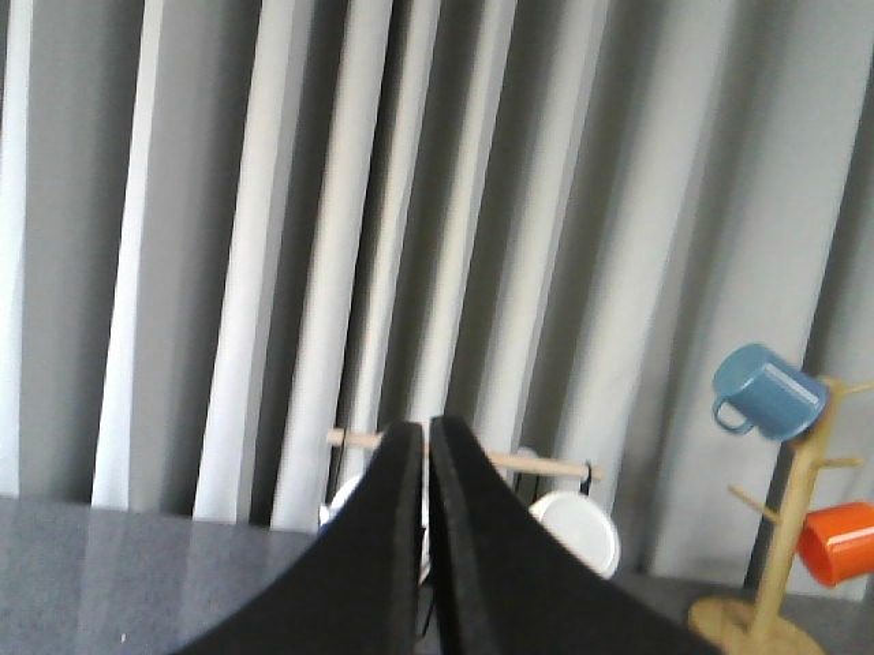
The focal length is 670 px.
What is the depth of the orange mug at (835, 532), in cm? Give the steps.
Physical size ≈ 7.0 cm
Endpoints: (835, 506), (835, 583)
Apparent size = 583 − 506 = 77 px
Depth = focal length × physical size ÷ apparent size = 670 × 7.0 ÷ 77 = 60.9 cm
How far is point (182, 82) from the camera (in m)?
0.637
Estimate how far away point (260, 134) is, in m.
0.626
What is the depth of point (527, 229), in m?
0.691
